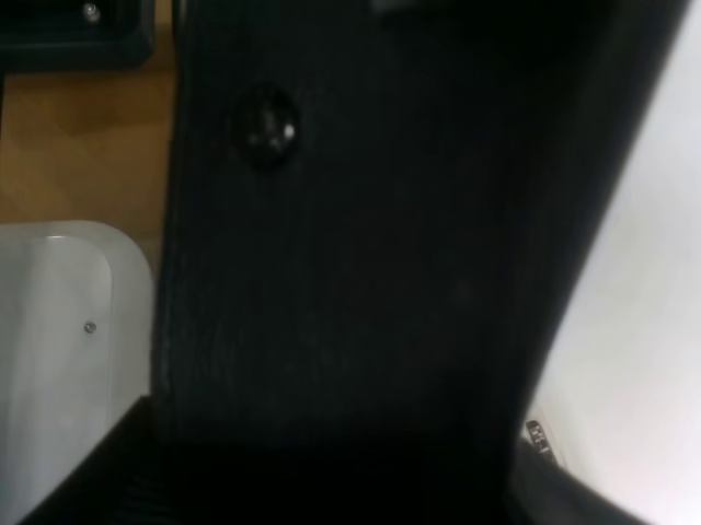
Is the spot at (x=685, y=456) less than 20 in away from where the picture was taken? yes
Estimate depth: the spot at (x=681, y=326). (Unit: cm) roughly 35.2 cm
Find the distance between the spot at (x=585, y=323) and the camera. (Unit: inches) roughly 14.0 in
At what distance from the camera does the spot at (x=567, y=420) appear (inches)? roughly 13.5 in
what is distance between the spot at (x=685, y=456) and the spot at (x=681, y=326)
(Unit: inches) roughly 2.6 in
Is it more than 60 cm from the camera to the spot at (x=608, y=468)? no
